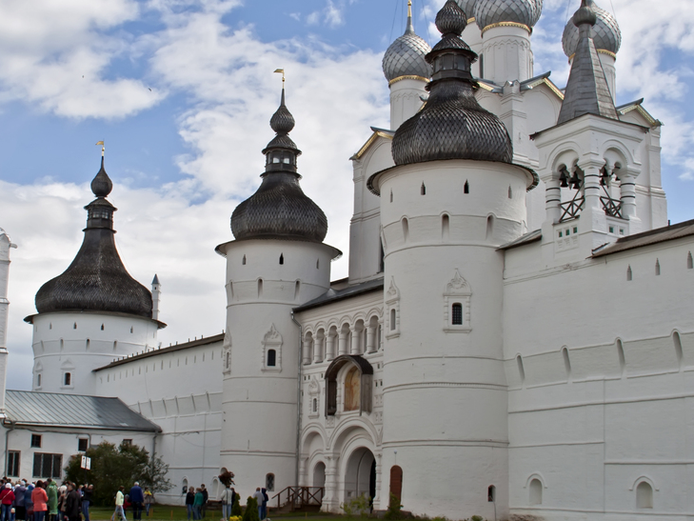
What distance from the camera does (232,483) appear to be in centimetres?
3816

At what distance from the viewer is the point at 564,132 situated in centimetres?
3081

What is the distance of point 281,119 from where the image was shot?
42.7m

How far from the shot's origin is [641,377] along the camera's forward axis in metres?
26.4

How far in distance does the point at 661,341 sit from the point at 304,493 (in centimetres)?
1563

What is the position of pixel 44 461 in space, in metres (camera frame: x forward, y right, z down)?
(45.63, -12.82, 8.51)

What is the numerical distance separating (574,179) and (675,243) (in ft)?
16.7

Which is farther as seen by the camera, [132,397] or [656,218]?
[132,397]

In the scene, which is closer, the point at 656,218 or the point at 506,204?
the point at 506,204

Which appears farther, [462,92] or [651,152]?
[651,152]

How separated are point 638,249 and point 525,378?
5.21 m

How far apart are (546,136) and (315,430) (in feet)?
42.7

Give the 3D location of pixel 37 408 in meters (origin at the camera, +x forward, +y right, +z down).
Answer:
(47.58, -13.64, 6.51)

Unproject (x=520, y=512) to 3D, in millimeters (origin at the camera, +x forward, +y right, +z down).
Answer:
(29690, 4634, 6774)

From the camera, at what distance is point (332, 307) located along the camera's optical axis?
37.6m

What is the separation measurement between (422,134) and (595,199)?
19.8 ft

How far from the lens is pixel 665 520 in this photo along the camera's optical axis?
2519 cm

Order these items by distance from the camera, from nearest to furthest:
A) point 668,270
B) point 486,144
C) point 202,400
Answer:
1. point 668,270
2. point 486,144
3. point 202,400

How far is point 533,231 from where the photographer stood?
3225 cm

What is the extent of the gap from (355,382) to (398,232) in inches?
231

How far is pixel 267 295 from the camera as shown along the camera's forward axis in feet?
131

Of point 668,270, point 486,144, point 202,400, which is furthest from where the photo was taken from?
point 202,400
